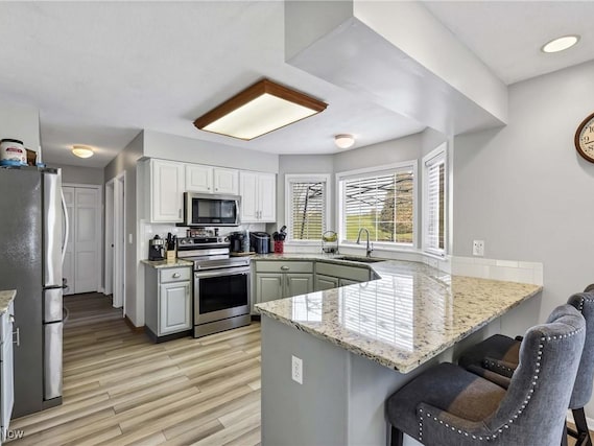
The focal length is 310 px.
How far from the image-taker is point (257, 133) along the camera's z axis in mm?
3371

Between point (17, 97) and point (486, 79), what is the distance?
3.64 meters

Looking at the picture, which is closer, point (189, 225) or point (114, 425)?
point (114, 425)

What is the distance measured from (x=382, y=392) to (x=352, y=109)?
2362 millimetres

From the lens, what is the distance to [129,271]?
4106 mm

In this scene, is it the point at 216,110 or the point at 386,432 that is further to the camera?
the point at 216,110

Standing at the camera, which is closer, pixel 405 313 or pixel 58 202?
pixel 405 313

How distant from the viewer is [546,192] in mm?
2112

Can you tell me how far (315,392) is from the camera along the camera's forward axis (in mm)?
1288

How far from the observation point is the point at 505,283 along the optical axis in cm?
223

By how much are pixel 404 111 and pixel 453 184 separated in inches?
38.6

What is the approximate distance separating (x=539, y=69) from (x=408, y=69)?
1.25 m

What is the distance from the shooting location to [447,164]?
9.21 feet

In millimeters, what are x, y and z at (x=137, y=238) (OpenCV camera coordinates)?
(-1928, 189, 3746)

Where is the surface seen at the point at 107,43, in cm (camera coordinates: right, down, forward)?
(-112, -106, 183)

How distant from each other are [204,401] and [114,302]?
11.4 feet

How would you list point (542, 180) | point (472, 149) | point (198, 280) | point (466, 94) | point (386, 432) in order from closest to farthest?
point (386, 432)
point (466, 94)
point (542, 180)
point (472, 149)
point (198, 280)

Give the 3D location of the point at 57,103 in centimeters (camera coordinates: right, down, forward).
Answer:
(-213, -106, 277)

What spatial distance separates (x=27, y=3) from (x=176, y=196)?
2366 mm

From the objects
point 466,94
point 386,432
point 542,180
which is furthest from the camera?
point 542,180

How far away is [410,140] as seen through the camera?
3656mm

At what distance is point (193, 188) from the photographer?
12.7 ft

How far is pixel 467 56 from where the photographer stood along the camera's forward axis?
1.81 m
